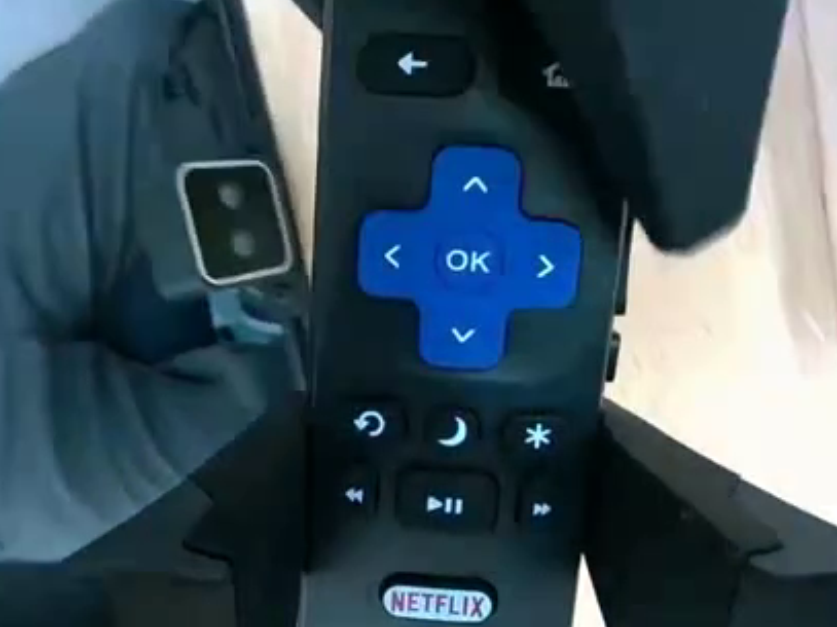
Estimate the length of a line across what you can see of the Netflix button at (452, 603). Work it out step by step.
True span ≈ 1.6 cm
Opposite edges: (383, 600), (491, 606)
Span in pixels = √((491 − 383)² + (606 − 600)²) = 108 px
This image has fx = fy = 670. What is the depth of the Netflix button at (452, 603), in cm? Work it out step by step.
Depth = focal length × true span ÷ span in pixels = 670 × 1.6 ÷ 108 = 9.9 cm
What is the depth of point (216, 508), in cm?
6.7
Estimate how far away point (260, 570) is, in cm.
6.9
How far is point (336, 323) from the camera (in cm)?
9.2
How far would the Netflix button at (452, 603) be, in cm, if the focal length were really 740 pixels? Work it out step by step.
Depth = focal length × true span ÷ span in pixels = 740 × 1.6 ÷ 108 = 11.0 cm
